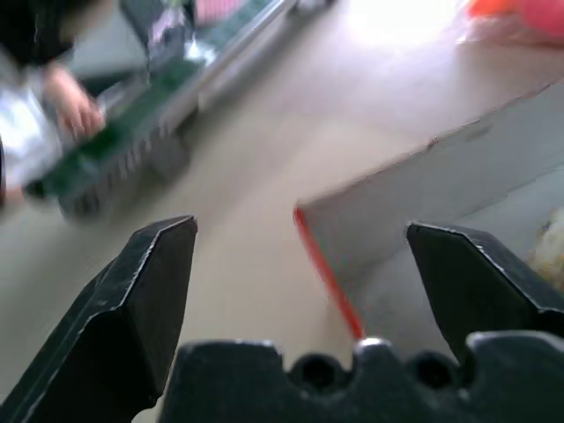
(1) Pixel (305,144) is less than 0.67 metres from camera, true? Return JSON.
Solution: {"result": true}
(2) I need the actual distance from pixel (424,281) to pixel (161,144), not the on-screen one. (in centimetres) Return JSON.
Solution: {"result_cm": 32.2}
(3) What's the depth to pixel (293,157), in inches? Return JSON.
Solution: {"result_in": 13.2}
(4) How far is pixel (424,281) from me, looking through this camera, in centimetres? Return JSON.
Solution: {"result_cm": 9.7}
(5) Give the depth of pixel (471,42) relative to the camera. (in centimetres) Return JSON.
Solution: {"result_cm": 35.5}
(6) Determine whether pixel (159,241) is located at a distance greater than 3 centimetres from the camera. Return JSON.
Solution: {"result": true}
